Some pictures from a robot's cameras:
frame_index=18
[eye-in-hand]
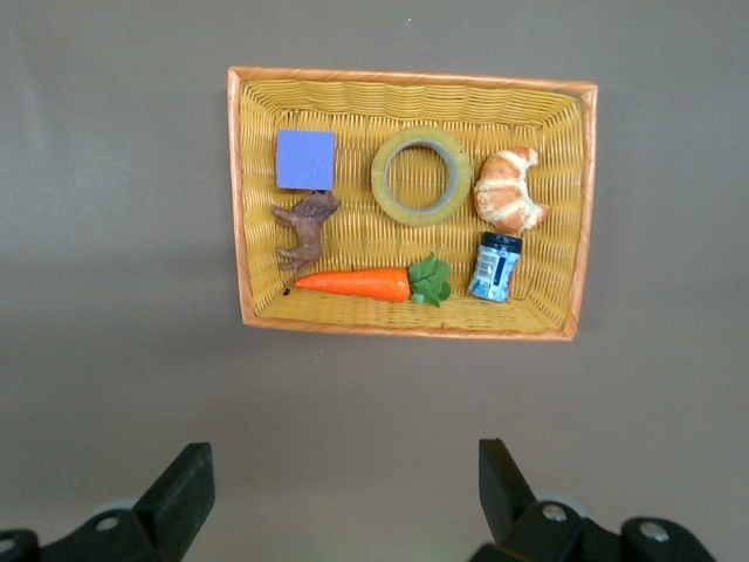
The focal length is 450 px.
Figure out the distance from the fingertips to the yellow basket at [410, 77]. 41.0 centimetres
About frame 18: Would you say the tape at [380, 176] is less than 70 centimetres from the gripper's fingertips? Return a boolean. true
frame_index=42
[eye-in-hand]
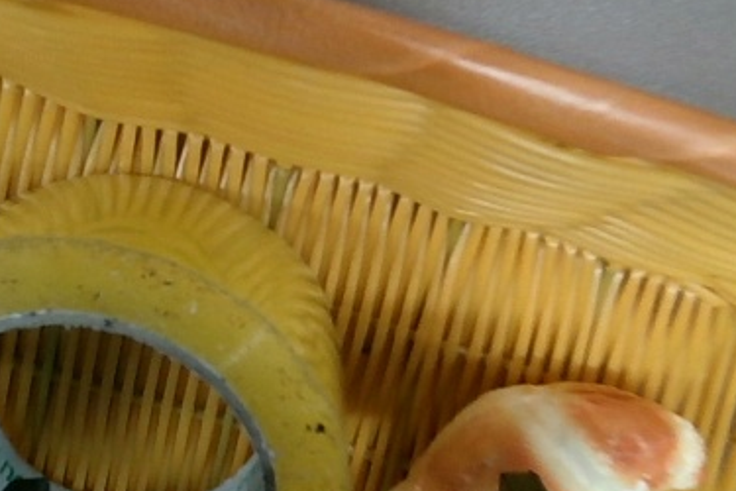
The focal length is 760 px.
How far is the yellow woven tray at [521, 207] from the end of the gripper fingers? 7.9 centimetres
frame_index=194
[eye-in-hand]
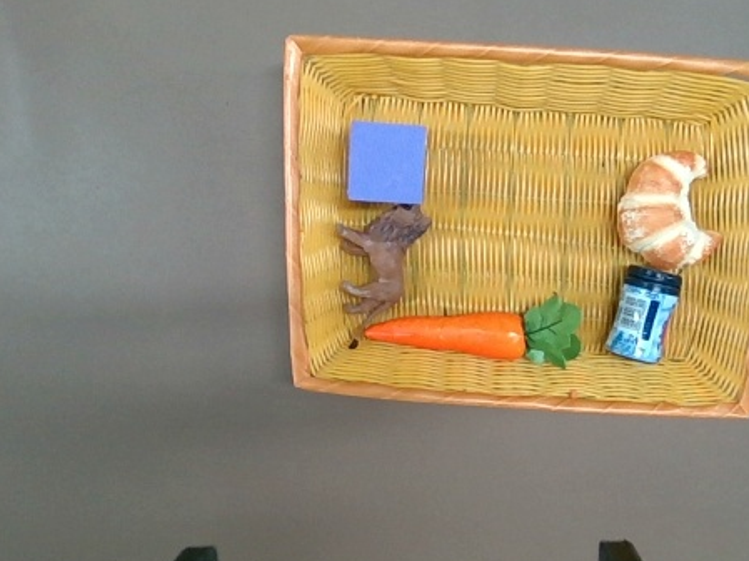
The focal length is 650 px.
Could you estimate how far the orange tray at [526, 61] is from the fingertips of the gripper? 42.3 centimetres
